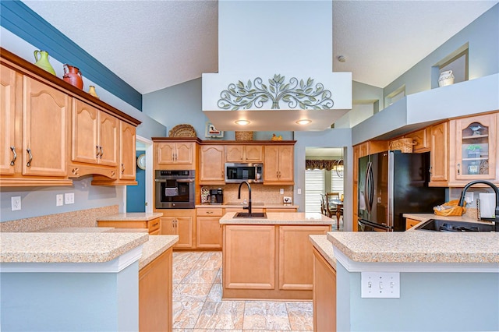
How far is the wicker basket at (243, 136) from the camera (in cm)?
475.4
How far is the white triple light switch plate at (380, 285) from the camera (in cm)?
91.0
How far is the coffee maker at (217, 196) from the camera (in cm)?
481.2
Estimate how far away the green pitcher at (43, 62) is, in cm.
187.1
